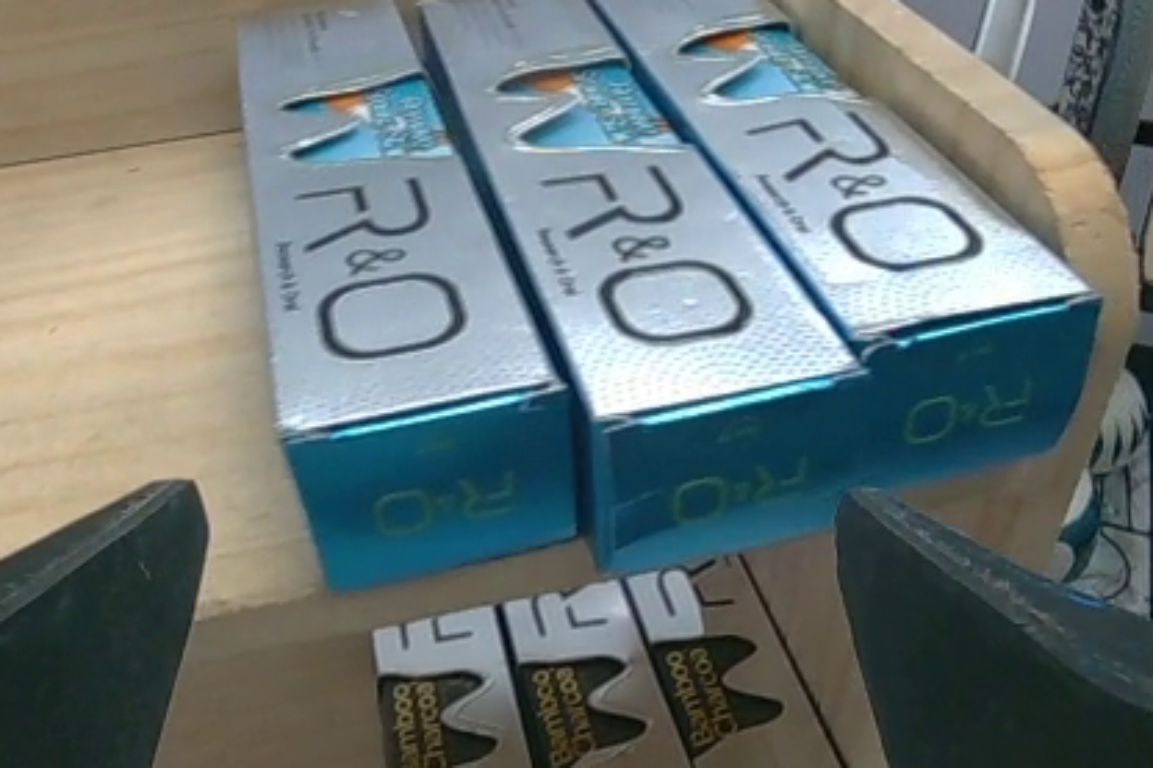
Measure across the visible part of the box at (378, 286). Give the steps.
Physical span ≈ 4.5 cm
Edges: (267, 313), (502, 258)
Span in the image = √((502 − 267)² + (313 − 258)²) = 241 px
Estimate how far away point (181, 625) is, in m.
0.143
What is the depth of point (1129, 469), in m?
0.765
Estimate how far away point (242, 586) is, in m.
0.200
